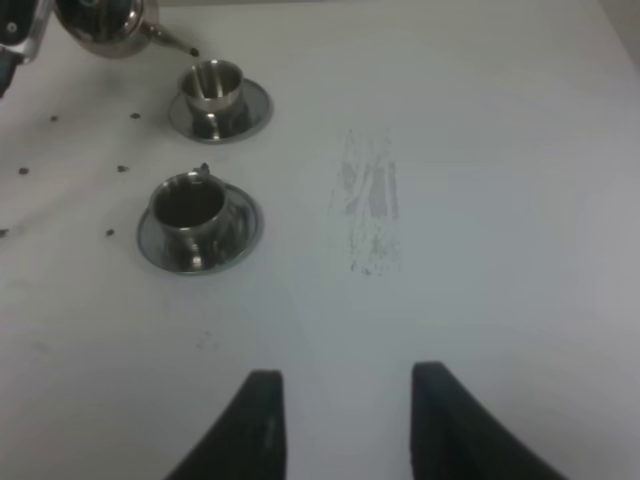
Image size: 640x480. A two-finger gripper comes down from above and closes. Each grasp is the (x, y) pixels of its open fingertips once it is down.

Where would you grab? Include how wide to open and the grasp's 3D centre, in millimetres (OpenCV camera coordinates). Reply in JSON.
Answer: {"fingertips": [[178, 131], [270, 104]], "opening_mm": 86, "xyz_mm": [-84, -114, 546]}

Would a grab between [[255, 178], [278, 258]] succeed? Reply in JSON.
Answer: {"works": false, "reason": "misses"}

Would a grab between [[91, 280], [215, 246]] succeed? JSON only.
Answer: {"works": false, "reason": "finger_hits_object"}

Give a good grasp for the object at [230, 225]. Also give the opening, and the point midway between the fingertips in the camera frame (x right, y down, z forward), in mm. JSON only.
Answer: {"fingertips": [[136, 246], [252, 214]], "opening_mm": 90, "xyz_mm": [-94, -11, 462]}

